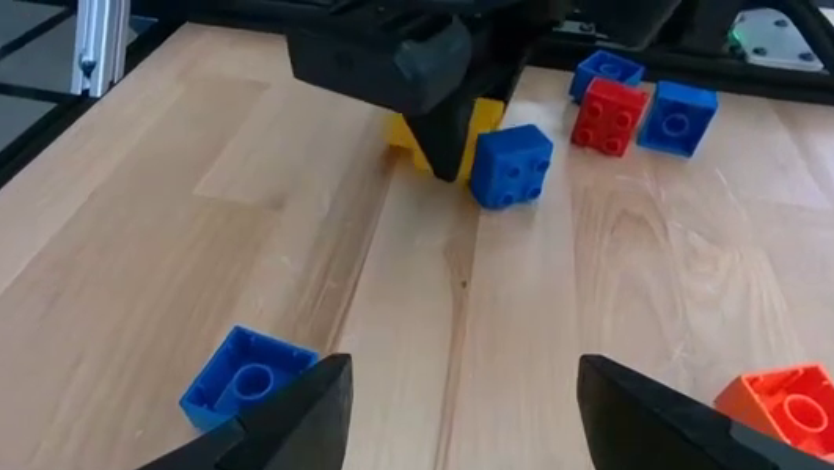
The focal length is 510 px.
Question: From the camera's view, which of the two is not the rightmost: the small blue block at column 247, row 374 or the orange block at column 800, row 412?
Answer: the small blue block

Question: Of the two ends of the x-interval covering the orange block at column 800, row 412 and the small blue block at column 247, row 374, which, right or left, is set by the small blue block at column 247, row 374?
Answer: left

